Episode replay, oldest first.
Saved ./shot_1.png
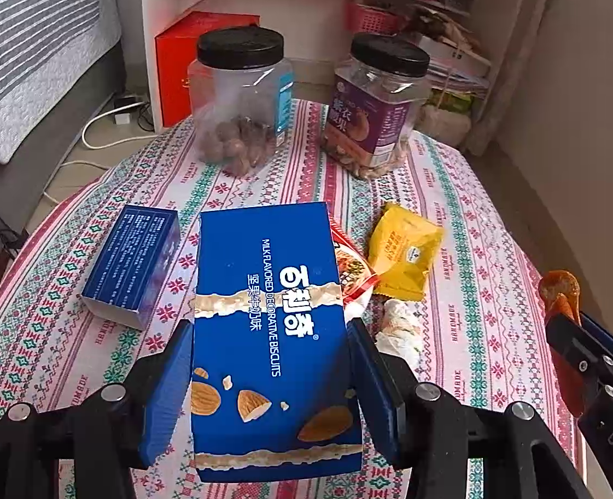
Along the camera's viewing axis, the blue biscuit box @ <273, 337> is four inches out.
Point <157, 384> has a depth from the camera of three inches.
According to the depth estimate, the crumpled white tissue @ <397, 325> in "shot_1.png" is ten inches from the camera.
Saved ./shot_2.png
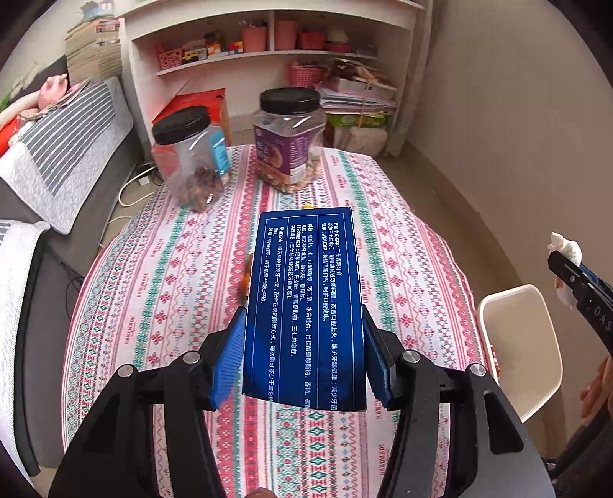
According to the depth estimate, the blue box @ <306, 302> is four inches from the camera.
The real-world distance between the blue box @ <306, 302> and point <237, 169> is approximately sixteen inches.
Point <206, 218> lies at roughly fifteen inches from the camera.
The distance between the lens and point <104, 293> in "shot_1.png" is nine inches.
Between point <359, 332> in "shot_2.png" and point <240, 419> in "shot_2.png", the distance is eight inches.
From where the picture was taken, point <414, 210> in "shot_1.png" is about fifteen inches away.
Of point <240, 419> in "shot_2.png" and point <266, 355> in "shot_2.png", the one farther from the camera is point <240, 419> in "shot_2.png".
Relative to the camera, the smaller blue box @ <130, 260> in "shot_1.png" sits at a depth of ten inches.
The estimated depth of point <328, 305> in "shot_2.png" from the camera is four inches.
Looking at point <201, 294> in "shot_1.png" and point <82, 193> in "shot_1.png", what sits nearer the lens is point <201, 294> in "shot_1.png".
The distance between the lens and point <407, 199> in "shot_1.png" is sixteen inches.
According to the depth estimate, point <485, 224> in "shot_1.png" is sixteen inches from the camera.
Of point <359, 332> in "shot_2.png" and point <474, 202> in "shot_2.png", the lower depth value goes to point <359, 332> in "shot_2.png".
